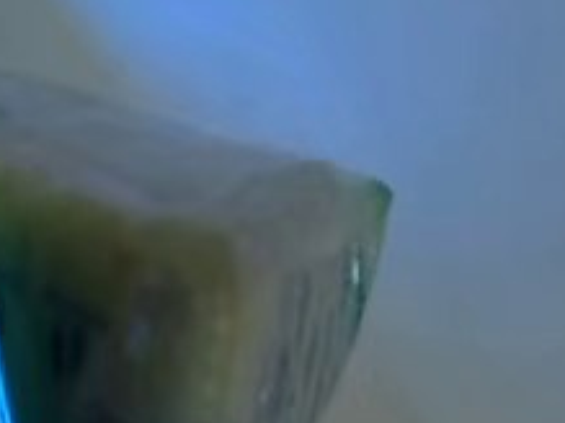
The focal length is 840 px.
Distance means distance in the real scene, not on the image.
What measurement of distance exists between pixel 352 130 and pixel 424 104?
1.6 centimetres

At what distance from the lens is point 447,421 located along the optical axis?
9.94 inches

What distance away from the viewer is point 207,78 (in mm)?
188

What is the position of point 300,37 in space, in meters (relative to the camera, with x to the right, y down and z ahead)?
(0.003, -0.035, 0.179)

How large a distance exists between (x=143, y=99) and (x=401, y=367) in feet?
0.347

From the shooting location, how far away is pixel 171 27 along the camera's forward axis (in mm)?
181

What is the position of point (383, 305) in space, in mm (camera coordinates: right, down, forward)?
(25, 25, 225)

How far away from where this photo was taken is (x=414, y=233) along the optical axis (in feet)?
0.683

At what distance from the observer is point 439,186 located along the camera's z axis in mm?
198

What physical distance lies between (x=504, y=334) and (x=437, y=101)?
7.2 centimetres

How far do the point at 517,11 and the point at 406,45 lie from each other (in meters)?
0.020

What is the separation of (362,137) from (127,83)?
54 mm

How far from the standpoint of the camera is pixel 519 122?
185mm

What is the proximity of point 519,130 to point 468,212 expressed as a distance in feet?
0.078

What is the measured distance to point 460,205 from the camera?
0.201 meters

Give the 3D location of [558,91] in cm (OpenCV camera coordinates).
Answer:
(5.3, -2.3, 17.9)

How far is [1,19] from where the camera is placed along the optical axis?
0.608 ft

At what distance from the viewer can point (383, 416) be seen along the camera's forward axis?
25.7 cm
